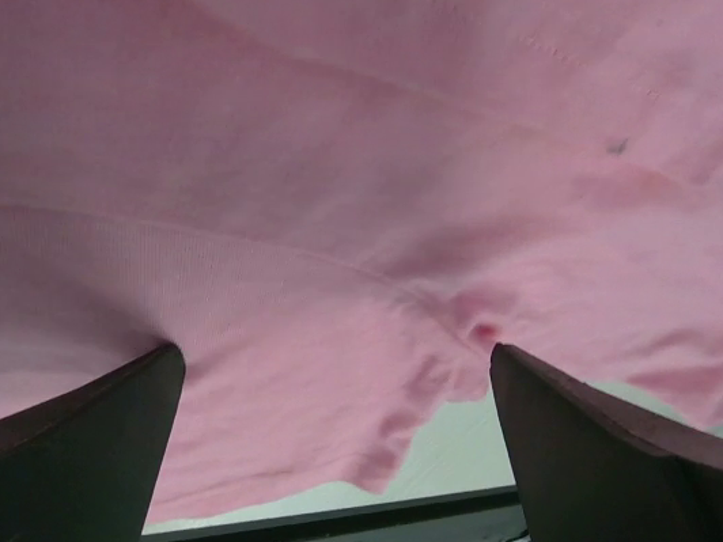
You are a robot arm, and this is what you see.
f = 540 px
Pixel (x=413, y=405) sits 21.7 centimetres from the camera.
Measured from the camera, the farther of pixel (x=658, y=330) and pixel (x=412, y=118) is pixel (x=658, y=330).
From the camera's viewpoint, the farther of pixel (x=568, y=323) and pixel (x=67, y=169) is pixel (x=568, y=323).
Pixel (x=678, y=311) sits 23.9 centimetres from the camera.
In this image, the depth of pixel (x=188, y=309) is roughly 13.2 centimetres.
